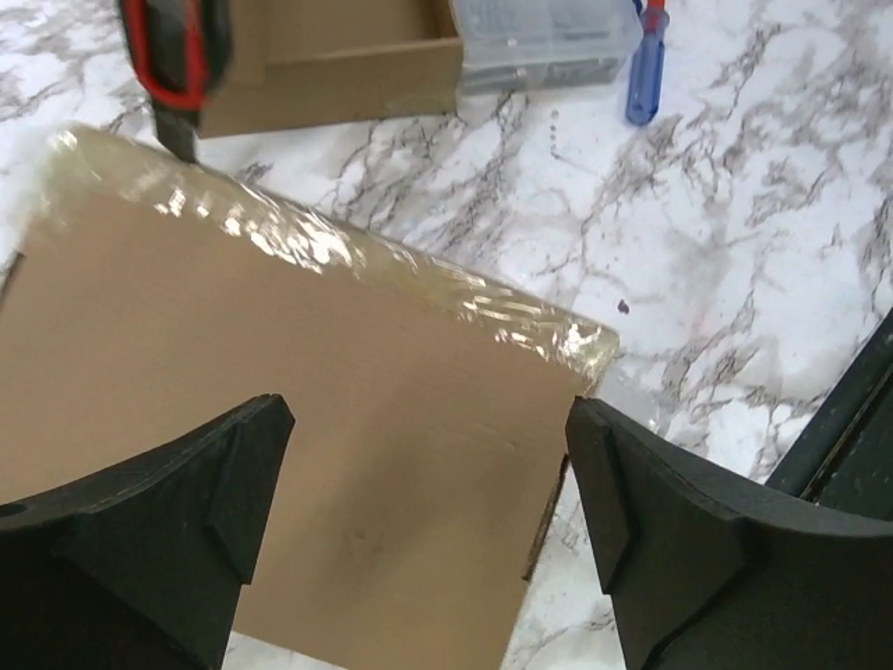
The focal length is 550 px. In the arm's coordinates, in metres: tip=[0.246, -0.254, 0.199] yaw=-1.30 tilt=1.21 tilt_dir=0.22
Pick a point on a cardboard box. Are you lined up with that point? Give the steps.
Cardboard box: pixel (317, 62)
Spot straight below the gripper: (411, 457)
Error right in the image: about -0.060 m
Error up in the image: about 0.235 m
Image right, in the arm's axes = (cos(yaw), sin(yaw)) = (cos(-1.30), sin(-1.30)) = (0.267, -0.964)
Image up, in the arm's axes = (-sin(yaw), cos(yaw)) = (0.964, 0.267)
Move = error right * image right + error up * image up = -0.060 * (0.267, -0.964) + 0.235 * (0.964, 0.267) = (0.211, 0.121) m
New position = tip + move = (0.246, -0.254) + (0.211, 0.121) = (0.457, -0.133) m
Distance to move = sqrt(0.211^2 + 0.121^2) = 0.243 m
Lined up (within 0.02 m)? 0.243 >= 0.02, so no
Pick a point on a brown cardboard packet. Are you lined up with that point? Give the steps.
Brown cardboard packet: pixel (175, 292)
Spot straight below the gripper: (411, 457)
Error right in the image: about -0.105 m
Error up in the image: about 0.067 m
Image right, in the arm's axes = (cos(yaw), sin(yaw)) = (cos(-1.30), sin(-1.30)) = (0.267, -0.964)
Image up, in the arm's axes = (-sin(yaw), cos(yaw)) = (0.964, 0.267)
Move = error right * image right + error up * image up = -0.105 * (0.267, -0.964) + 0.067 * (0.964, 0.267) = (0.037, 0.119) m
New position = tip + move = (0.246, -0.254) + (0.037, 0.119) = (0.283, -0.135) m
Distance to move = sqrt(0.037^2 + 0.119^2) = 0.125 m
Lined up (within 0.02 m)? 0.125 >= 0.02, so no
